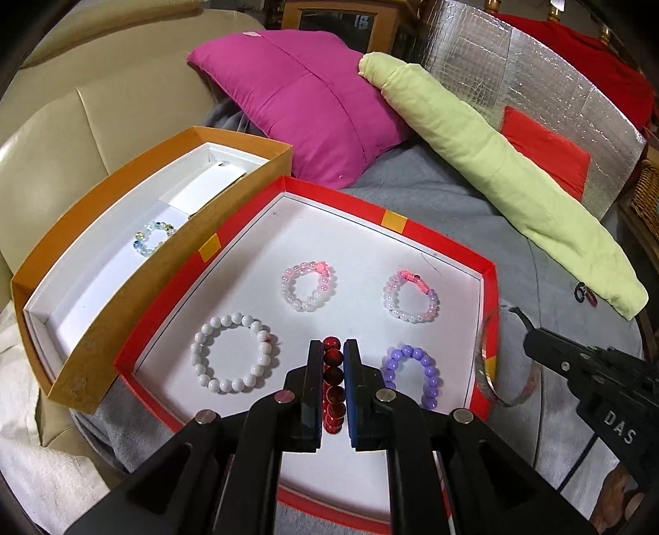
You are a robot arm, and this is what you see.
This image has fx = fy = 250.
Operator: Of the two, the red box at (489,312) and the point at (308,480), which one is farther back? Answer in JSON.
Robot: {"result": "red box at (489,312)"}
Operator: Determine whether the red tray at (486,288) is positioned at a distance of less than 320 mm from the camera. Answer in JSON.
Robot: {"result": true}
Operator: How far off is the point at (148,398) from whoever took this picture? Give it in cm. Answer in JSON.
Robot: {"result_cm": 13.7}
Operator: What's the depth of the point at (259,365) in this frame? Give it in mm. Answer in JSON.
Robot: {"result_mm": 175}
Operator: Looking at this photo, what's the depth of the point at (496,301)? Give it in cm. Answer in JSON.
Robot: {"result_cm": 20.7}
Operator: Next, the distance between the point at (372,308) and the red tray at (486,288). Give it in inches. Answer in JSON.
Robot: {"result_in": 5.3}
